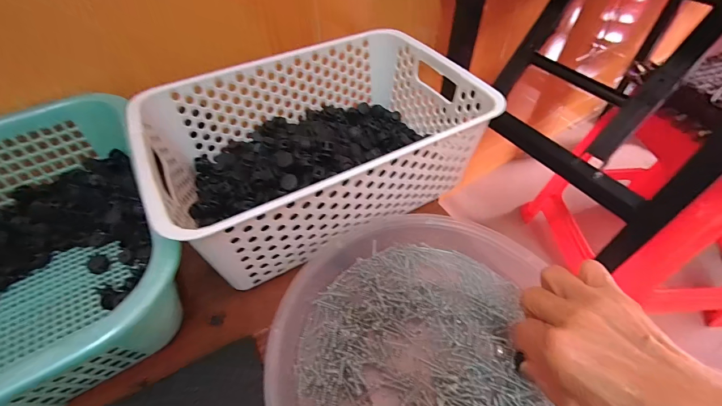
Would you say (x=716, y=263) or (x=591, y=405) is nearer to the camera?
(x=591, y=405)

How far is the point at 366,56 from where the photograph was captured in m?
0.426

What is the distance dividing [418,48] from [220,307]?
0.344 m

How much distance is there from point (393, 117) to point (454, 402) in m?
0.334

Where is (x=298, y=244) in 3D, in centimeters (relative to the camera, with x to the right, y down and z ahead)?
(-5.4, 3.6, 29.1)

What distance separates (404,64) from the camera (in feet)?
1.359

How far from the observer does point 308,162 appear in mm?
325

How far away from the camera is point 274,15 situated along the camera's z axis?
0.428m

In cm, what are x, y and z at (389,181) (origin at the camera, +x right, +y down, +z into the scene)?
(2.4, -1.9, 29.0)

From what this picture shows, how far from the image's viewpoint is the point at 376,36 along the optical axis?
1.348 ft

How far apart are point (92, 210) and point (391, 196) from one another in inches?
12.47

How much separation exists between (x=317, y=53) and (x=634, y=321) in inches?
14.95

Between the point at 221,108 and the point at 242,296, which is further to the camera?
the point at 221,108

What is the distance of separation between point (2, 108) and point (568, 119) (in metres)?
1.454

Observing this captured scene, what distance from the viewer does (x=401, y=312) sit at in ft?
0.934

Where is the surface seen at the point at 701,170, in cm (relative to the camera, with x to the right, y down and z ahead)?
(33.3, -3.2, 32.7)

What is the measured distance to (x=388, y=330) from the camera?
0.276m

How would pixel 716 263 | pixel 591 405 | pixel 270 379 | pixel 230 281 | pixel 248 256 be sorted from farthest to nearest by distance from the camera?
pixel 716 263 > pixel 230 281 > pixel 248 256 > pixel 270 379 > pixel 591 405

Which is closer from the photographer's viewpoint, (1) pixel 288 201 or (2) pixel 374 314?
(1) pixel 288 201

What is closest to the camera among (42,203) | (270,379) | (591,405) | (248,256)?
(591,405)

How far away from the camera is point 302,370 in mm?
260

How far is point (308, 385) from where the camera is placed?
0.249 metres

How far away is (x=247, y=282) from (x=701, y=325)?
110.3cm
